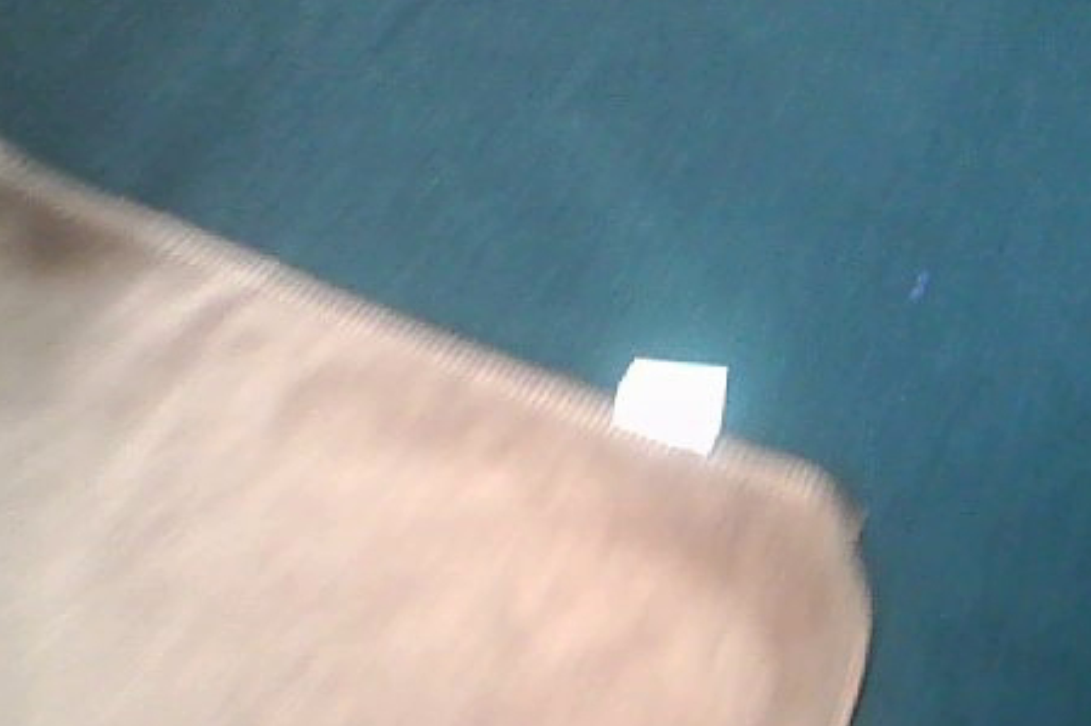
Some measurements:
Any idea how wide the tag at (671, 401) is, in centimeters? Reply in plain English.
To fit around the tag at (671, 401), the fingers should spread 2.9 cm.

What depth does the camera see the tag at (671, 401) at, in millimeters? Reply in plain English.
Along the camera's viewing axis, the tag at (671, 401) is 322 mm out.

